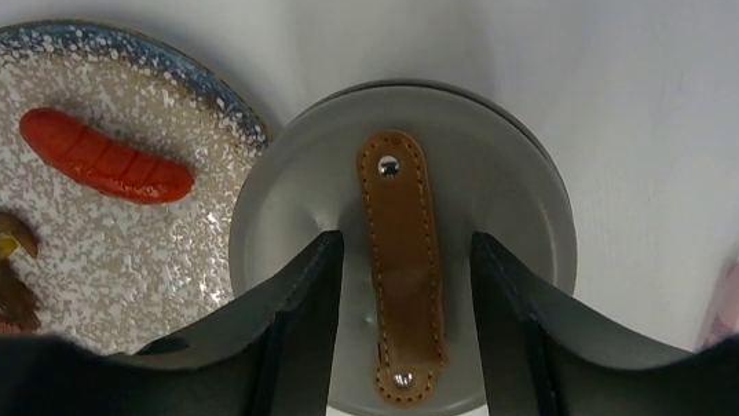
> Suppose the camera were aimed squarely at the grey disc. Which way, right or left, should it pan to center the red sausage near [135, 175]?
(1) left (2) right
(1) left
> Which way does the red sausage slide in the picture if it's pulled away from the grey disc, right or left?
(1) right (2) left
(2) left
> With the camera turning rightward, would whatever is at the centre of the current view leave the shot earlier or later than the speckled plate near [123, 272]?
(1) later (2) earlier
(1) later
